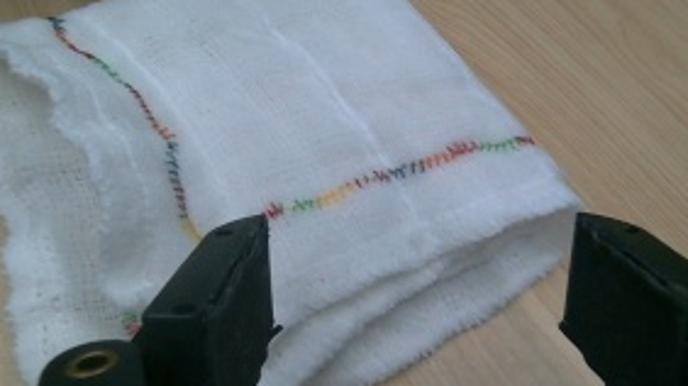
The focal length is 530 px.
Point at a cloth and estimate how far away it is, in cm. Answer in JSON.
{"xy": [172, 111], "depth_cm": 15.7}
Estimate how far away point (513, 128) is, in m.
0.18
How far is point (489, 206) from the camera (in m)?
0.16
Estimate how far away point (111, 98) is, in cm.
14.0
